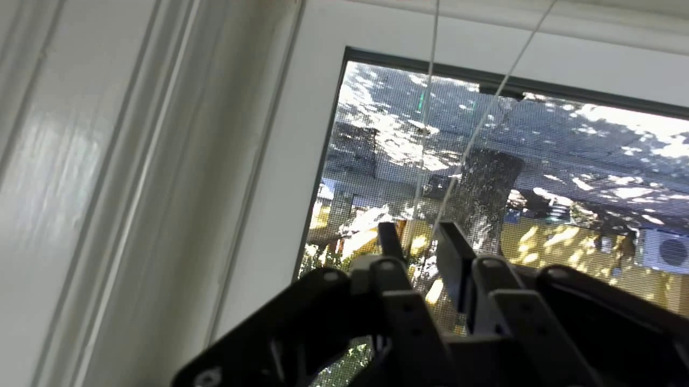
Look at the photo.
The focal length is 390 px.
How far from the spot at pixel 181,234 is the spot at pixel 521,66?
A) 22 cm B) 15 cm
A
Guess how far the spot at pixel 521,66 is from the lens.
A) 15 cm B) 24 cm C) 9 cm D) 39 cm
B
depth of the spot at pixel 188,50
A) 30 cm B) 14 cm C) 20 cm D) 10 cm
C
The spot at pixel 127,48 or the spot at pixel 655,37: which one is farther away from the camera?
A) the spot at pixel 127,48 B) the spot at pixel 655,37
B
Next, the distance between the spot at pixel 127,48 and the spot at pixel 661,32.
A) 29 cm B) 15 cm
A
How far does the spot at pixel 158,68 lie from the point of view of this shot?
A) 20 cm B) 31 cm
A
